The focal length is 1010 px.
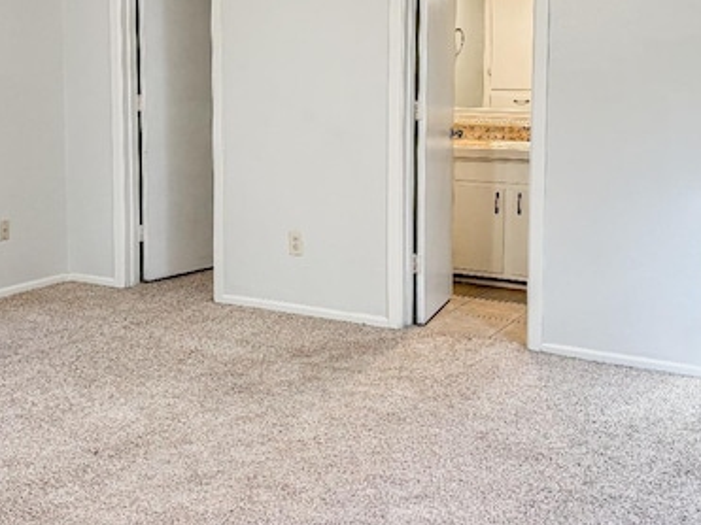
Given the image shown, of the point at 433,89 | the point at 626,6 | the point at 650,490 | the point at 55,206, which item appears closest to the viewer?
the point at 650,490

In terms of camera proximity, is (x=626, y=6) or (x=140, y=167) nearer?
(x=626, y=6)

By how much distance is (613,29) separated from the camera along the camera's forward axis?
13.6 feet

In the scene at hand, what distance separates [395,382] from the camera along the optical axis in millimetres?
4041

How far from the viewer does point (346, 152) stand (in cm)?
491

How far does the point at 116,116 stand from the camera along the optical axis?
5.60 metres

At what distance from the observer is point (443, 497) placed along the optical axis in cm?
294

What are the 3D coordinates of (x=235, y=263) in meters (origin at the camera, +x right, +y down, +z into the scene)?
(-0.60, 0.00, 5.31)

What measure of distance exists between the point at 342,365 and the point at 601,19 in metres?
1.78

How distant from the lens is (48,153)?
18.5ft

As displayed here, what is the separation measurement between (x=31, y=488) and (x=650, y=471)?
1875mm

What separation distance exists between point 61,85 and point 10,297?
4.05 ft

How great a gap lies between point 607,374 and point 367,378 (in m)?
0.99

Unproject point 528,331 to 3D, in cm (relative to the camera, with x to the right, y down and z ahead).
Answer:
(79, 31, 455)

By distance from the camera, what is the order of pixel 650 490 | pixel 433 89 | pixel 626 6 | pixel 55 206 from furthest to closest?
pixel 55 206
pixel 433 89
pixel 626 6
pixel 650 490

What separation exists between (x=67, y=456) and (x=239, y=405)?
2.36 feet

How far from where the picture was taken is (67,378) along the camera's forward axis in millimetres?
4027

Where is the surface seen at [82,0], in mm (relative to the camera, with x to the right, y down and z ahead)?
(-1498, -1461, 5597)

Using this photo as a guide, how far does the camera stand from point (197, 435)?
342 centimetres

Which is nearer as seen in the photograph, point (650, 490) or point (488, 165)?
point (650, 490)

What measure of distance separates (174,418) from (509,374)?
1.39m

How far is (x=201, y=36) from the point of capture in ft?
19.8

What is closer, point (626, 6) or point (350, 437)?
point (350, 437)
